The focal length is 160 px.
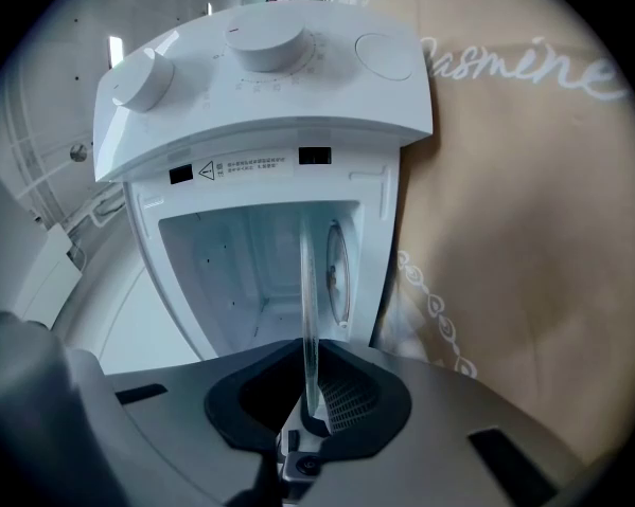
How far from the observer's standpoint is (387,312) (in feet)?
0.55

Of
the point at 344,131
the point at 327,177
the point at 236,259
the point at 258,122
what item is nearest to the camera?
the point at 258,122

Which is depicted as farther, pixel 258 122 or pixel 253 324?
pixel 253 324

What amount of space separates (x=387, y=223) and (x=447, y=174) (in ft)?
0.19

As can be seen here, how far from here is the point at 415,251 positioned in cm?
12.0

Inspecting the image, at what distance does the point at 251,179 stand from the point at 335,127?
2.46 inches

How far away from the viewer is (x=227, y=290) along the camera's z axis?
0.27 m

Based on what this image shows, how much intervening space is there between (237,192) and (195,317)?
0.472 ft

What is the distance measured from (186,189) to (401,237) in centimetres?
18.2

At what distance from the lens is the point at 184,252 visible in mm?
139

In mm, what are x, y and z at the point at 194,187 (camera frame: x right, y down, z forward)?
(-89, -49, 96)

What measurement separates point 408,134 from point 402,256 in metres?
0.10

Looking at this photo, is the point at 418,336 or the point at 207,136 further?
the point at 418,336

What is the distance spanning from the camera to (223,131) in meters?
0.07

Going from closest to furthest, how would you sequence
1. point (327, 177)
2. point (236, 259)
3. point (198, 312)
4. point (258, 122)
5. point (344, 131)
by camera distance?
point (258, 122)
point (344, 131)
point (327, 177)
point (198, 312)
point (236, 259)

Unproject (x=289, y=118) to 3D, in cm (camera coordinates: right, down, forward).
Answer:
(-1.3, -6.5, 6.4)

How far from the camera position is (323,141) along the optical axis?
0.09m

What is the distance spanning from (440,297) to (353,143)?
120 millimetres

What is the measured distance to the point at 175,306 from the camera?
0.13 meters

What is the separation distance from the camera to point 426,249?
0.11 meters

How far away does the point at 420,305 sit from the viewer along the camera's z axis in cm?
11.3

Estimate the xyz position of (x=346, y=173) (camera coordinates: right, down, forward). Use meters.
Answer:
(0.020, -0.057, 0.106)

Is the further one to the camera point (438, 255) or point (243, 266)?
point (243, 266)
